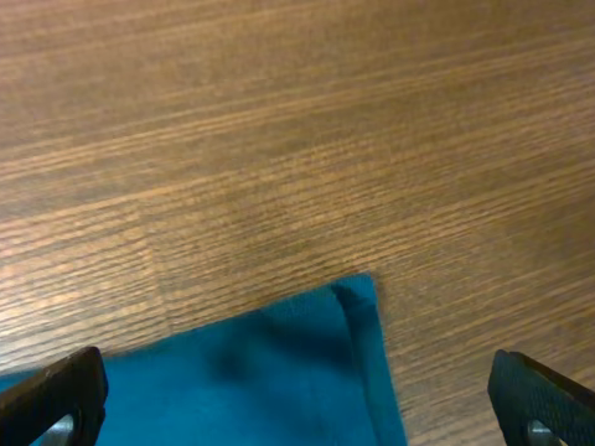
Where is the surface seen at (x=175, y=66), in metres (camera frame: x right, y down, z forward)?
(-0.054, -0.070, 0.180)

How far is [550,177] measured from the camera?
176 mm

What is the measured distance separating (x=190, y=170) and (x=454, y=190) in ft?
0.366

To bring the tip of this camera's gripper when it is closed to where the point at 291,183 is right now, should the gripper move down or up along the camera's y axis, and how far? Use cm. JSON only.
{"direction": "up", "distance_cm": 5.1}

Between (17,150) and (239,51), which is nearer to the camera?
(17,150)

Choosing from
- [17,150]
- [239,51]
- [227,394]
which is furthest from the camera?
[239,51]

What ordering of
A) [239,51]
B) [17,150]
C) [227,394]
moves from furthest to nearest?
[239,51], [17,150], [227,394]

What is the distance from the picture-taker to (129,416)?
13.8 cm

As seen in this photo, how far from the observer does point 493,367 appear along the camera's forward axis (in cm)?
9.4

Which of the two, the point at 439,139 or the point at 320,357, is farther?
the point at 439,139

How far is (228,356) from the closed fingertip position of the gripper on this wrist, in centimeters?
5.9

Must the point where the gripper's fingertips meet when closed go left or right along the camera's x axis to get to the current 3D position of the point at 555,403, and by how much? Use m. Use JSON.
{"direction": "right", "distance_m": 0.045}

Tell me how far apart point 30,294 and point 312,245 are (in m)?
0.106

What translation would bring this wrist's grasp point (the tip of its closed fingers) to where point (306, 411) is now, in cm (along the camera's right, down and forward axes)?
(0.1, 3.2, 4.7)

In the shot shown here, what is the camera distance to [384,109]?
0.180 meters

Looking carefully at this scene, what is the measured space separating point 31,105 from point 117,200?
0.189ft

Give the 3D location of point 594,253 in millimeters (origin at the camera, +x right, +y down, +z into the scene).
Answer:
(126, 13, 166)

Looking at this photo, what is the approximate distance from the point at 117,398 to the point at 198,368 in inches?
1.13

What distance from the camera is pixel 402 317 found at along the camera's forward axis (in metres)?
0.154

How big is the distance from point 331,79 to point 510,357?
0.455ft

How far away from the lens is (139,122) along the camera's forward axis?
171mm

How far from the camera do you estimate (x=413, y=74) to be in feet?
0.614

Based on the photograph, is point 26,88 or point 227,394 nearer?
point 227,394

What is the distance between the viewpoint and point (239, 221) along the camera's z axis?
0.161 meters

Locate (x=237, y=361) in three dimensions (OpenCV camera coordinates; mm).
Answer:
(-21, 50, 145)

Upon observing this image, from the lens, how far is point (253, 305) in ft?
0.497

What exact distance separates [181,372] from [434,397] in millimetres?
92
